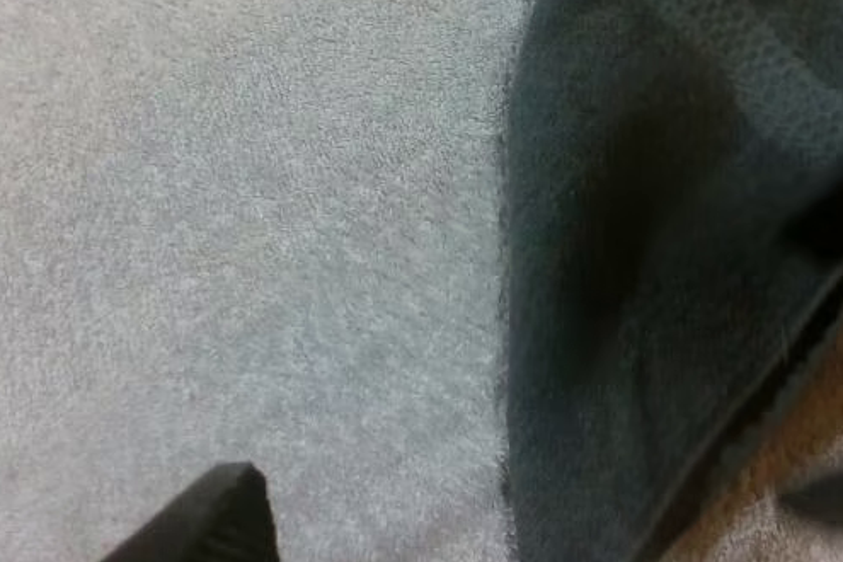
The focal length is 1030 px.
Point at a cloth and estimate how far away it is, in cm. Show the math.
Location: (692, 315)
Edges: (508, 207), (842, 296)
Apparent size = √((842 - 508)² + (296 - 207)²) = 346 px
Real size ≈ 12.0 cm
Distance = focal length × real size / apparent size = 1030 × 12.0 / 346 = 35.7 cm
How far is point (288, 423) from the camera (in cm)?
34.2
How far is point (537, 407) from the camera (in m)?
0.345
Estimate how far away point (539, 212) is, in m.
0.359
